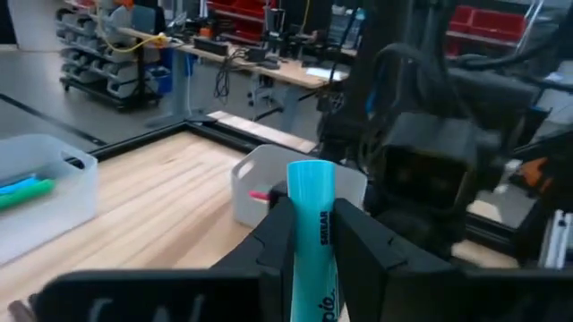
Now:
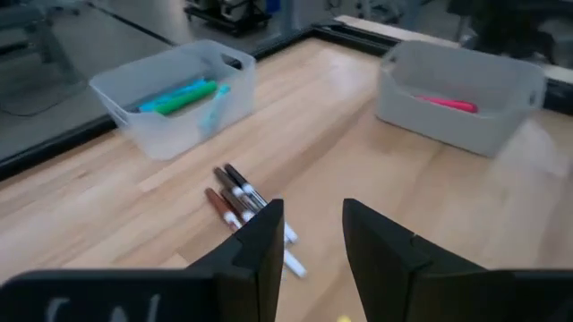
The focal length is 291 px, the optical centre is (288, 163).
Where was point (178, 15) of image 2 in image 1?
[55, 84]
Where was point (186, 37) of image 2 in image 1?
[61, 108]
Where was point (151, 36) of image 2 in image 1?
[10, 103]
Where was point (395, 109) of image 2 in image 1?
[248, 212]
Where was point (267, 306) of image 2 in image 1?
on the gripper
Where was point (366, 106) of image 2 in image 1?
[226, 207]
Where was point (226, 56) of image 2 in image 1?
[66, 154]
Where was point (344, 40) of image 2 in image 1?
[214, 137]
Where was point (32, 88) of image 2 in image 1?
out of view
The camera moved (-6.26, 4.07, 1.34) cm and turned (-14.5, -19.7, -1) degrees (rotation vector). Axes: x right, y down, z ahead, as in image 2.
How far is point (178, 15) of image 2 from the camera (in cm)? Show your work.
In image 1: (55, 84)
Lens distortion: small
With the camera's turn undone = (55, 84) rotated by (14.5, 19.7, 1) degrees = (176, 18)
Disparity in y = 18 - 15 = 3 px, too small to triangulate
Depth by eye ~ 353.2 cm
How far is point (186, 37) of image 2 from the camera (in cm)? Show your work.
In image 1: (61, 108)
Lens distortion: small
With the camera's turn undone = (61, 108) rotated by (14.5, 19.7, 1) degrees = (183, 41)
Disparity in y = 41 - 37 = 4 px, too small to triangulate
Depth by eye ~ 305.3 cm
